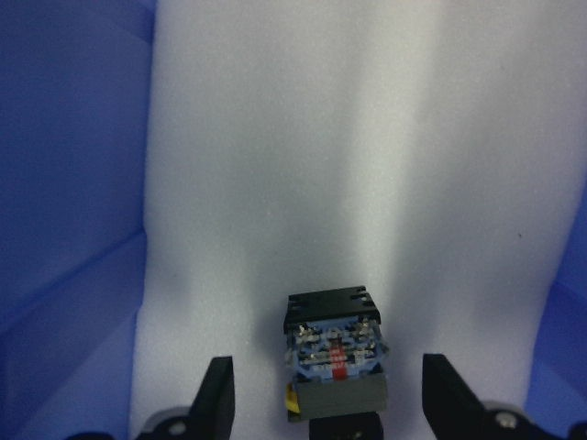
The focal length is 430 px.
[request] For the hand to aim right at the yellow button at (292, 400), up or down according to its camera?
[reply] down
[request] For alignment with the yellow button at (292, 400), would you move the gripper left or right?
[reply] left
